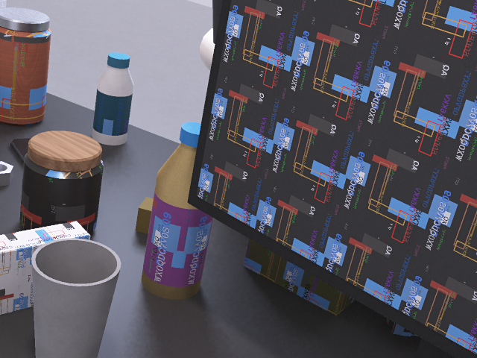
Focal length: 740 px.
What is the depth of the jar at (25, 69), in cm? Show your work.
True size ~ 16.1 cm
Opposite edges: (25, 9), (25, 125)
Size in pixels = 125 - 9 = 116 px
Depth = focal length * true size / size in pixels = 740 * 16.1 / 116 = 102.7 cm
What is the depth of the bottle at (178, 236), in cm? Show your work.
True size ~ 17.8 cm
Opposite edges: (169, 299), (196, 122)
Size in pixels = sqrt((196 - 169)**2 + (299 - 122)**2) = 179 px
Depth = focal length * true size / size in pixels = 740 * 17.8 / 179 = 73.6 cm
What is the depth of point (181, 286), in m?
0.730
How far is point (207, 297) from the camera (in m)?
0.749
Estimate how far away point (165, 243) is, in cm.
71.0
